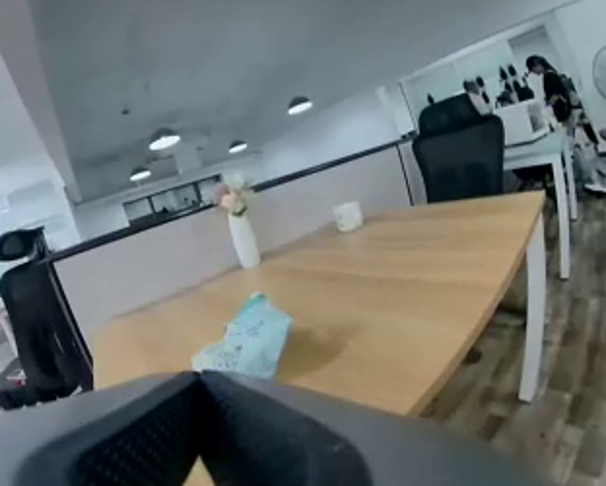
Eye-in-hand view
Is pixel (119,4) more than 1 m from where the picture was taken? yes
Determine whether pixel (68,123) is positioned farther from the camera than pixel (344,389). yes
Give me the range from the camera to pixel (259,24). 3.83 m
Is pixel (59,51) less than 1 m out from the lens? no
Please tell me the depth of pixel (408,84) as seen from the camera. 5.75 m
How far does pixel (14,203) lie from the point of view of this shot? 3.23 m
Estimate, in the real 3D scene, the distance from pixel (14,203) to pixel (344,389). 5.56 m
